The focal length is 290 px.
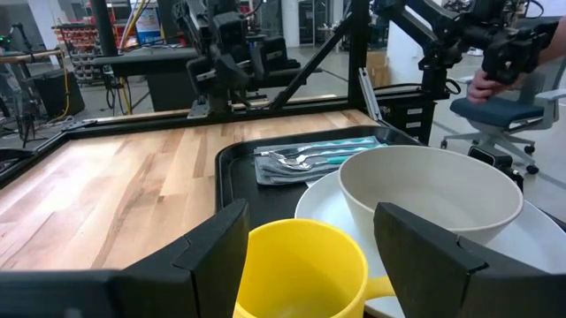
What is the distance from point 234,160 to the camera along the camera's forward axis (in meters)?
0.53

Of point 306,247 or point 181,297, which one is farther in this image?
point 306,247

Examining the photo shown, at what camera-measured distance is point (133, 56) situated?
106.5 centimetres

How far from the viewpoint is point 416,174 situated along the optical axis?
36.4cm

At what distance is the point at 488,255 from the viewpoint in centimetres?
6.4

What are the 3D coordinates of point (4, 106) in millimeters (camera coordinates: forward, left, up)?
(3238, 3200, 636)

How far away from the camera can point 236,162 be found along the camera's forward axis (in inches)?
20.60

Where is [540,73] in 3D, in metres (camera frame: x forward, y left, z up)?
(1.865, -1.679, 0.582)

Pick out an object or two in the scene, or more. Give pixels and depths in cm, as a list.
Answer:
- round yellow plastic mug (305, 266): 23.9 cm

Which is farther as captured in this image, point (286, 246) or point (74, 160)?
point (74, 160)

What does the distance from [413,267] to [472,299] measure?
0.83 inches

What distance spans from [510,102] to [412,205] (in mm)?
2249

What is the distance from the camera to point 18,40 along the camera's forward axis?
3.38 m

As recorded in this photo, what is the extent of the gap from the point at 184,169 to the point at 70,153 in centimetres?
31.2

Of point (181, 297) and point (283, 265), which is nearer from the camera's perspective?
point (181, 297)

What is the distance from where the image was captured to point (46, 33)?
144.91 inches

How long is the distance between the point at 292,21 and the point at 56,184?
4.55 meters

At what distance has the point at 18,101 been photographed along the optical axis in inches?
126.20
